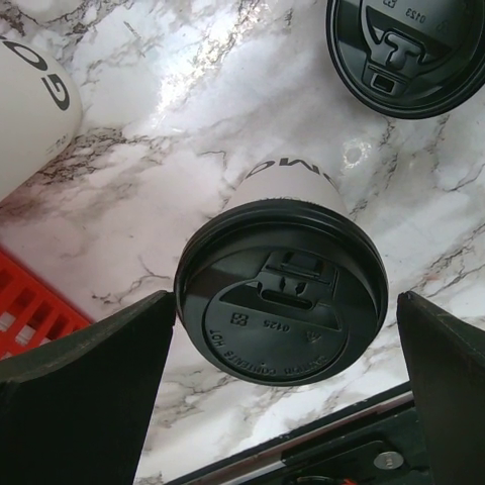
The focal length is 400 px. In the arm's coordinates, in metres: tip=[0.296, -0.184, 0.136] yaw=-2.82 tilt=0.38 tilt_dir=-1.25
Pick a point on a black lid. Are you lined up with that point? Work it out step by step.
Black lid: at (282, 295)
Where the gripper would land: (285, 293)
Error right in the image: about -0.001 m
Error up in the image: about -0.001 m
Image right, in the arm's axes = (cos(yaw), sin(yaw)) = (cos(-2.82), sin(-2.82)) = (-0.949, -0.316)
Image up, in the arm's axes = (-sin(yaw), cos(yaw)) = (0.316, -0.949)
Move = error right * image right + error up * image up = -0.001 * (-0.949, -0.316) + (-0.001) * (0.316, -0.949) = (0.001, 0.001) m
Target = tip + move = (0.296, -0.184) + (0.001, 0.001) = (0.297, -0.183) m
Distance to move = sqrt(0.001^2 + 0.001^2) = 0.001 m
Lined up (within 0.02 m)? 0.001 < 0.02, so yes
